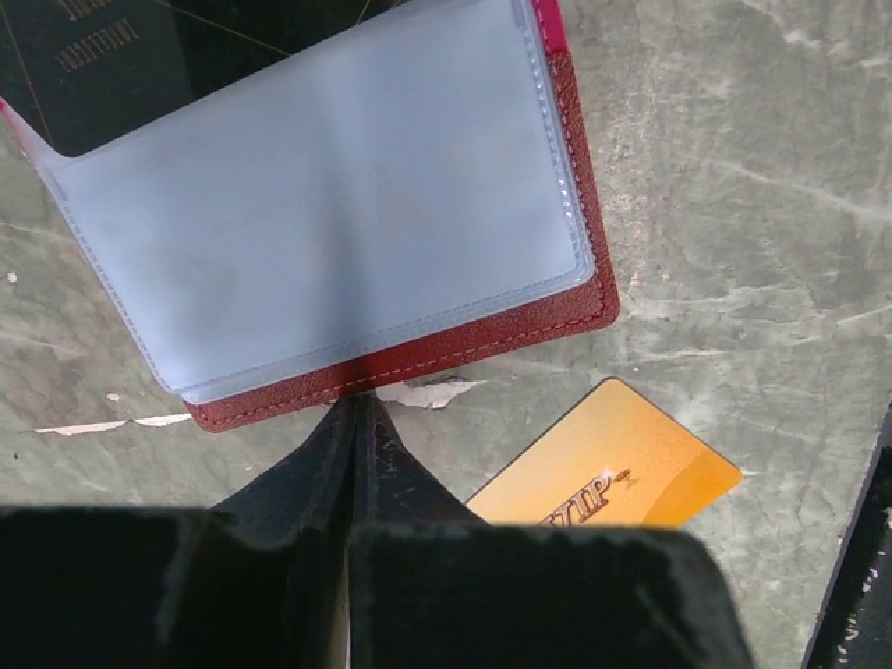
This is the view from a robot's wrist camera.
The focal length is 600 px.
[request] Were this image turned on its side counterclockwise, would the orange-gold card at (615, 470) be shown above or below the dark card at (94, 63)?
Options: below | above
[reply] above
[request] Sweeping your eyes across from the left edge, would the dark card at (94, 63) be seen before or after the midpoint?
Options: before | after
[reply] before
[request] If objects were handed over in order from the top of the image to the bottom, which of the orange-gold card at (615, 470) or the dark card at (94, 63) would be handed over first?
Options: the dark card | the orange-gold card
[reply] the dark card
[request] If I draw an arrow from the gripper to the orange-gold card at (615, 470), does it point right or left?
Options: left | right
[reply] right
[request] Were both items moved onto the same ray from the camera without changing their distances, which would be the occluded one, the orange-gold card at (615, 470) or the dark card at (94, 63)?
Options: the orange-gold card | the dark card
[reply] the orange-gold card
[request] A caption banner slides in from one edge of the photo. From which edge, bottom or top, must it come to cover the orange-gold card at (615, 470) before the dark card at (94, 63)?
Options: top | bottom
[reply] bottom
